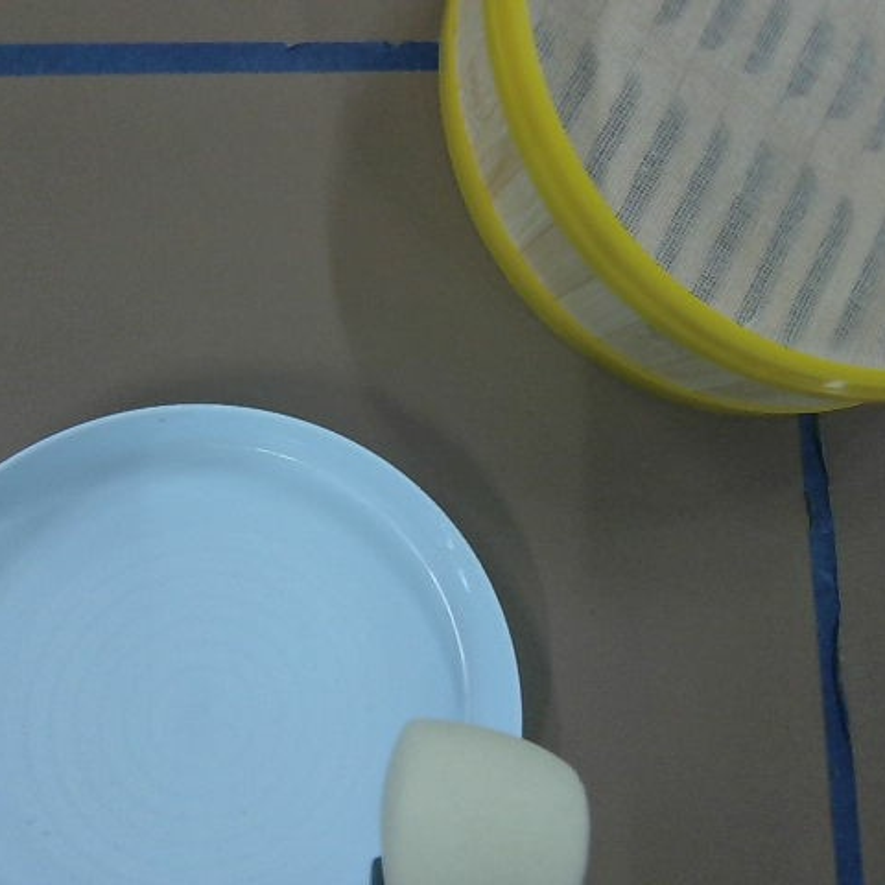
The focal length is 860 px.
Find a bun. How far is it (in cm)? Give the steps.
Location: (480, 812)
Edges: (384, 802), (587, 802)
Span in pixels = 587 − 384 = 203 px
Physical span ≈ 3.7 cm
Distance = focal length × physical span ÷ span in pixels = 860 × 3.7 ÷ 203 = 15.7 cm
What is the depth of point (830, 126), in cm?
27.1
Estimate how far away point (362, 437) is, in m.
0.27
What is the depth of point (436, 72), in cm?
27.6
